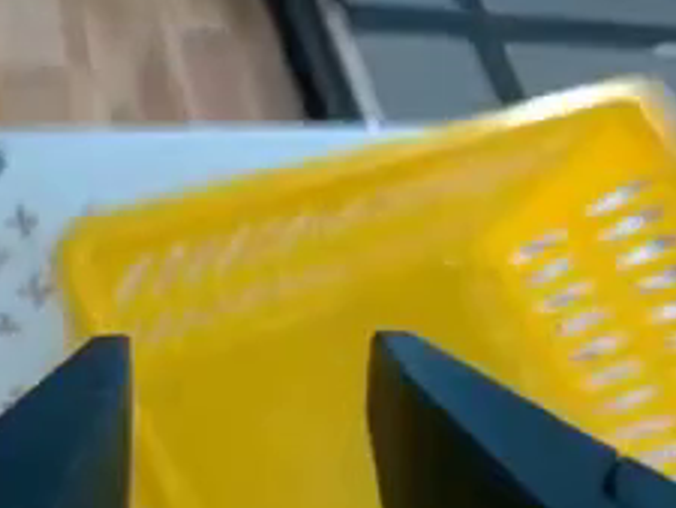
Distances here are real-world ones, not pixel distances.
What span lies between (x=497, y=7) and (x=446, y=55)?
0.214 meters

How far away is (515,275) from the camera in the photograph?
248mm

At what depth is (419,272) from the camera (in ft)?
0.791

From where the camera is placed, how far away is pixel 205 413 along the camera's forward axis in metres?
0.200

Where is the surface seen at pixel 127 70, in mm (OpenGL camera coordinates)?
(-91, 79, -409)

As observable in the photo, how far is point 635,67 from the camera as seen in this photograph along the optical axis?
215.4cm

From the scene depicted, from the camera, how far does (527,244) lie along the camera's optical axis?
0.806ft

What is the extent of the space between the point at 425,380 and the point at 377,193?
10.6cm

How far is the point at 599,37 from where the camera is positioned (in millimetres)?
2145

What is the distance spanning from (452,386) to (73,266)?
0.259ft

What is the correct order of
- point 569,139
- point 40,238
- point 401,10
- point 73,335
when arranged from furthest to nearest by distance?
point 401,10 → point 569,139 → point 40,238 → point 73,335

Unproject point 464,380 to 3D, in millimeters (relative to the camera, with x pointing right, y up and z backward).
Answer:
(11, -12, -95)

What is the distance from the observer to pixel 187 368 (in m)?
0.203

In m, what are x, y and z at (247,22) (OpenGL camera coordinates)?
(-0.044, 0.109, -0.457)

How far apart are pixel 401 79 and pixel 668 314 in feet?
5.229

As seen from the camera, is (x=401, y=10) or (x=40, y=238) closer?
(x=40, y=238)

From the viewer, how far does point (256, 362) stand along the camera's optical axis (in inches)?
8.33

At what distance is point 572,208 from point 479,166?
35 mm

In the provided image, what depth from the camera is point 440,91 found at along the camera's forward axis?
182.1cm

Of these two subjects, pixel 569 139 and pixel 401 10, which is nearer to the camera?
pixel 569 139

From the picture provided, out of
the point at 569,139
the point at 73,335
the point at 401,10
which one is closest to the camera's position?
the point at 73,335

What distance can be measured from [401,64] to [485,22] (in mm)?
266
